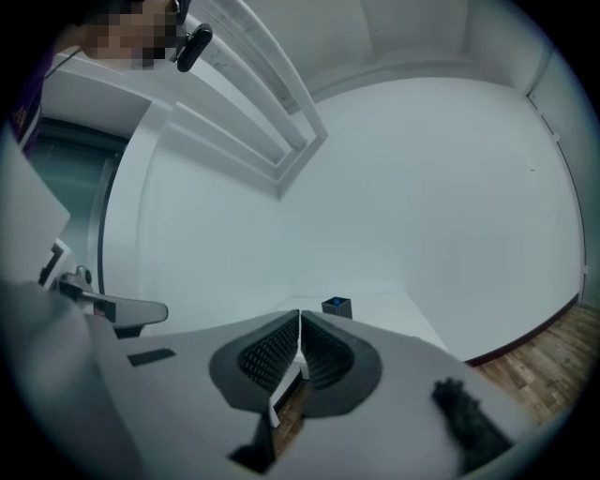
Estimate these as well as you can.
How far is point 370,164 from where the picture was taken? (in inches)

33.7 in

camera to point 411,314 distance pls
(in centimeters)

47.7 cm

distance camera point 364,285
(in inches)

33.0 in

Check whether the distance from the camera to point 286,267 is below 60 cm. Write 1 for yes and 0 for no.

0

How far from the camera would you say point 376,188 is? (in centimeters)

83.7 cm

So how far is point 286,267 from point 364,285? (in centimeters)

58.3 cm

